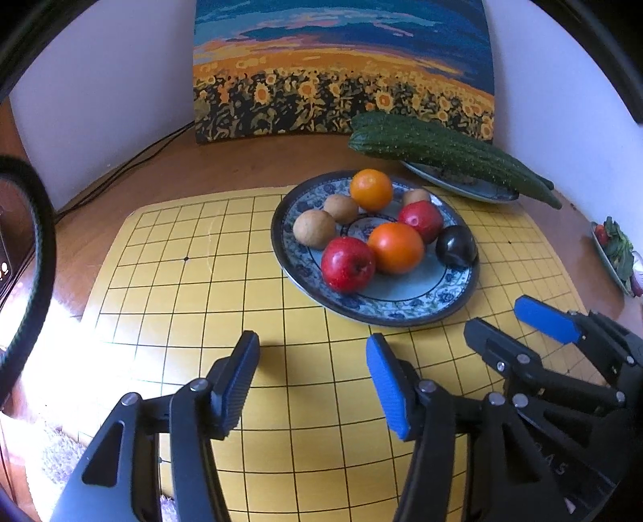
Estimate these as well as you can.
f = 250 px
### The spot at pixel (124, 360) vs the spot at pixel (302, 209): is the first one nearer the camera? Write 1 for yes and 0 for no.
1

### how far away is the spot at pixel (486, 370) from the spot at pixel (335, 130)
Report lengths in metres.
0.333 meters

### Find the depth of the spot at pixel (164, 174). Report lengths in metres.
0.256 meters

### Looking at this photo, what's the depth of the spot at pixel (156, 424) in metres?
0.059 meters

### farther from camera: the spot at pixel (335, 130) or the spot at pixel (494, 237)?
The spot at pixel (335, 130)

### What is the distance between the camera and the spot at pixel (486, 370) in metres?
0.113 meters

